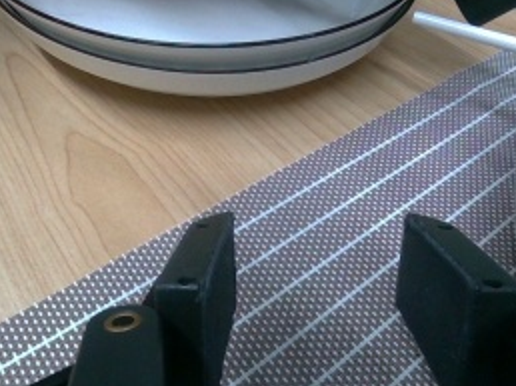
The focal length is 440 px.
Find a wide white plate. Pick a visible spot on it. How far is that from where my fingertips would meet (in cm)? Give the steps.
Where the fingertips would meet: pixel (309, 254), depth ≈ 11.2 cm
Wide white plate: pixel (301, 43), depth ≈ 13.5 cm
Ahead = object depth - fingertip depth = 13.5 - 11.2 = 2.3 cm
Right of the fingertips ≈ -0.1 cm
Down from the fingertips ≈ -6.4 cm
Distance = √(ahead² + right² + down²) = √(2.3² + (-0.1)² + (-6.4)²) = 6.8 cm
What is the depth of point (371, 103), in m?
0.181
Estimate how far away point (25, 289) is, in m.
0.122
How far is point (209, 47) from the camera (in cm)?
12.8
